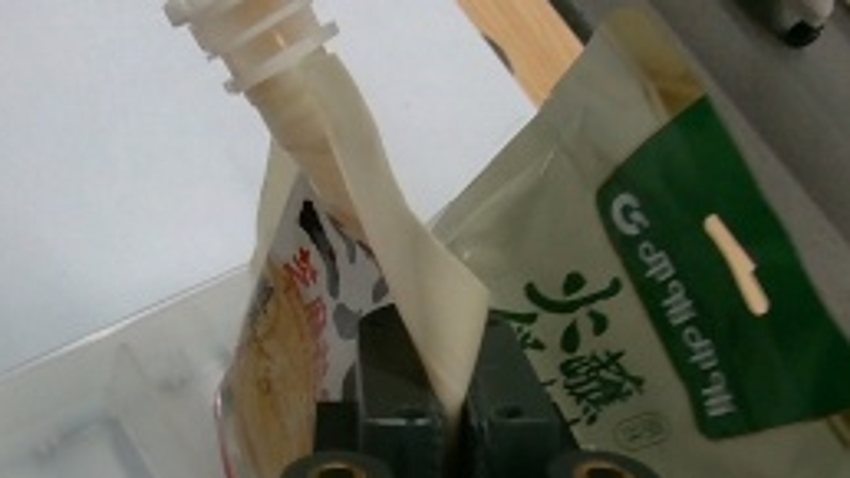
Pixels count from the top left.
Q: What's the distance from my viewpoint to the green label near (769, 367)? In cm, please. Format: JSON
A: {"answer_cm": 16.0}
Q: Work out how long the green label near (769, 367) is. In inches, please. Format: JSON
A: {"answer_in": 2.8}
